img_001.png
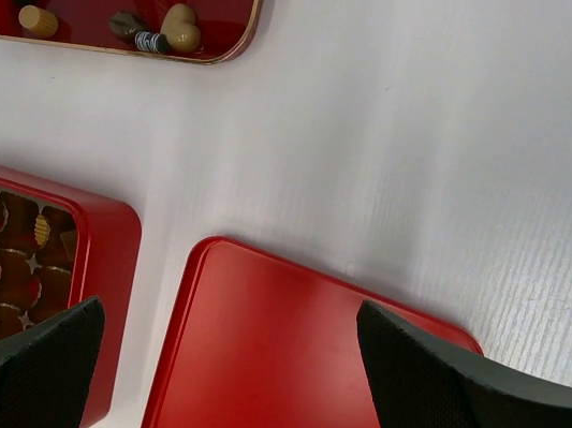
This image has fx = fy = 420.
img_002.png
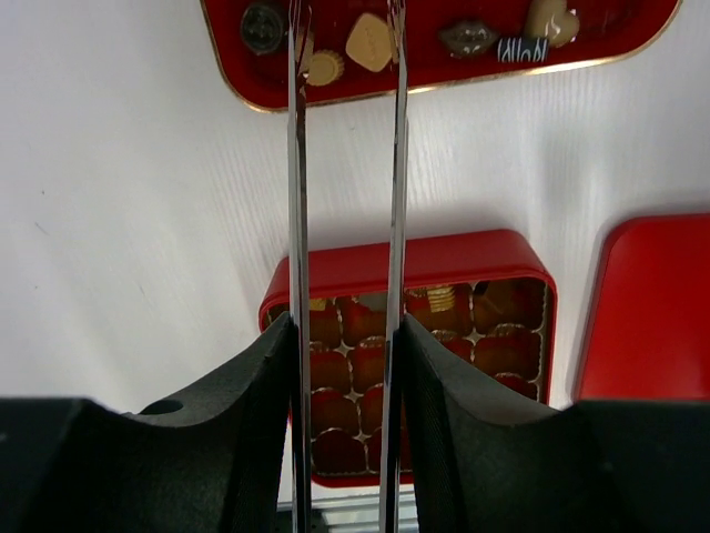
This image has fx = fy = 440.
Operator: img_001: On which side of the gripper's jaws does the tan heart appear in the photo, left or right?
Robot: left
